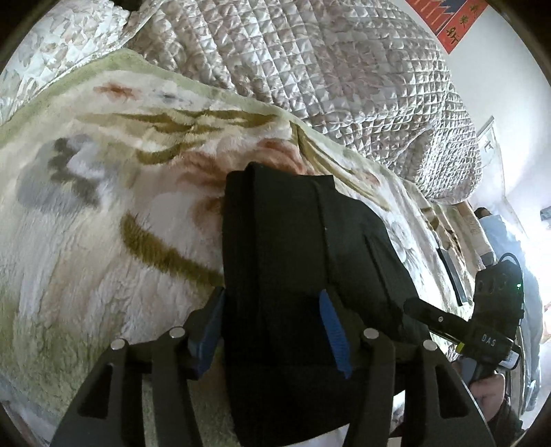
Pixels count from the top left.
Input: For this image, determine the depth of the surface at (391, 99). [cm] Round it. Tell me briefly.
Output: 38 centimetres.
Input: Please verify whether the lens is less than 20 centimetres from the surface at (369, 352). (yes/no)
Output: Yes
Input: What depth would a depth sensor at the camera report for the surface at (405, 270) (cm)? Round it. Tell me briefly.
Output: Somewhere near 19 centimetres.
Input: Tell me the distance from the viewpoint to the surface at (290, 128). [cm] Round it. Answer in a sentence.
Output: The depth is 32 centimetres.
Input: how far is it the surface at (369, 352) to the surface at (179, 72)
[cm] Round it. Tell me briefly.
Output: Somewhere around 50 centimetres.
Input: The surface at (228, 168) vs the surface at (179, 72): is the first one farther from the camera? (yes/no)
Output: No
